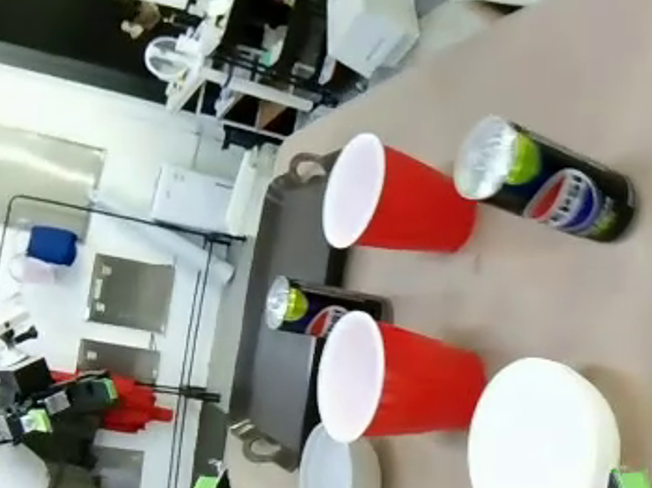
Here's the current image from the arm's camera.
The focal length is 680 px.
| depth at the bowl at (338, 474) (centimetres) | 63 |
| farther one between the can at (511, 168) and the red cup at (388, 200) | red cup |
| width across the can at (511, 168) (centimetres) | 5 |
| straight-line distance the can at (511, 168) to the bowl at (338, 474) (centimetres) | 38 |
